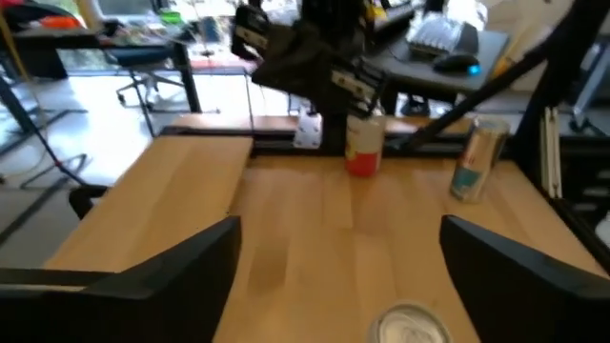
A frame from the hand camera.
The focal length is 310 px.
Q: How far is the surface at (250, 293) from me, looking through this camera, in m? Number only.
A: 0.38
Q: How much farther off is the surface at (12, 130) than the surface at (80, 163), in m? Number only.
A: 0.35
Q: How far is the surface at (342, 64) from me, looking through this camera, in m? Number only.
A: 0.30
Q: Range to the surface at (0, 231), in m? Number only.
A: 1.65
